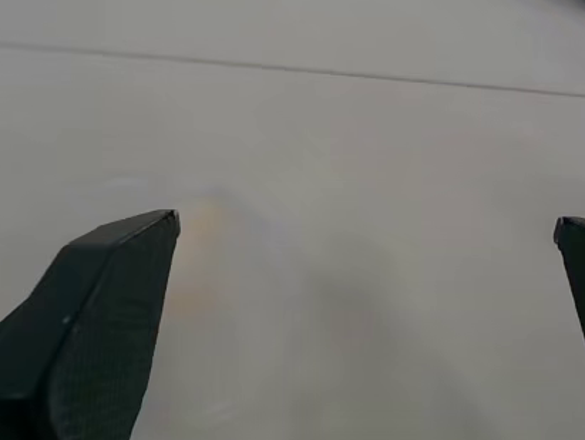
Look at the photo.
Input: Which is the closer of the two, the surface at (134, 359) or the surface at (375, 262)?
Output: surface at (134, 359)
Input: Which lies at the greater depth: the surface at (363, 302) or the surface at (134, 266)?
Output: surface at (363, 302)
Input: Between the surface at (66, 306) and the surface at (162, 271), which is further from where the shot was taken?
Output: surface at (162, 271)
